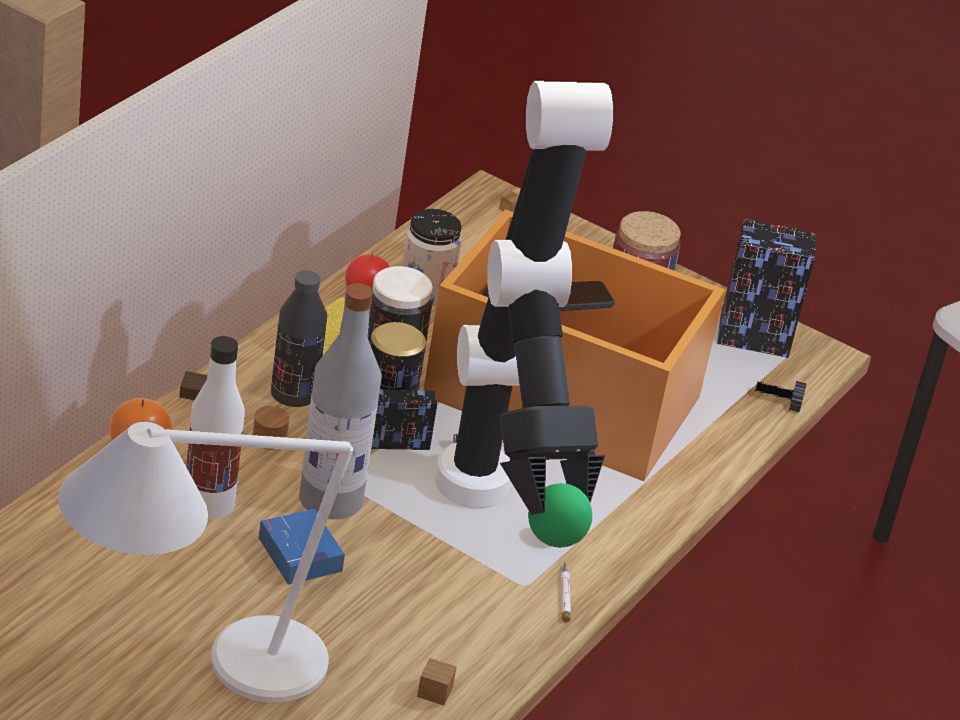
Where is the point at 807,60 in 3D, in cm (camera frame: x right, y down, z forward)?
(71.3, -65.2, 562.7)

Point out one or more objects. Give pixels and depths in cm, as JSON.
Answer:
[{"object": "cylinder", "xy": [271, 422], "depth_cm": 308.5}]

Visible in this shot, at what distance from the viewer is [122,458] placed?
250.6 cm

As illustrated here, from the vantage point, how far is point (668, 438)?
3.197 meters

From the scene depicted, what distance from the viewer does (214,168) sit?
329.0 cm

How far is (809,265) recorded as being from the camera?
10.845 feet

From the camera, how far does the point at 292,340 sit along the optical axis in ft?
10.203

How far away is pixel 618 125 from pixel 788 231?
1.989m

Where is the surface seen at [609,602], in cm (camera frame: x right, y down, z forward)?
(14.8, 27.8, 296.2)

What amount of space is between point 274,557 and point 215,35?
2.612 m

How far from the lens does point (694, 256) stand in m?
4.953

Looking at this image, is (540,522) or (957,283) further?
(957,283)

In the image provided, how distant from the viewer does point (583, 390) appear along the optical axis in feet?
10.211

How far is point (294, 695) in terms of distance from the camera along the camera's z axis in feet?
9.041

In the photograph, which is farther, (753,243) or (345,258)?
(345,258)

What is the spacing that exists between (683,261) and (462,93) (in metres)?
0.675

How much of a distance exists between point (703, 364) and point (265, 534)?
633mm

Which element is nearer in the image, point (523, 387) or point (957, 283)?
point (523, 387)
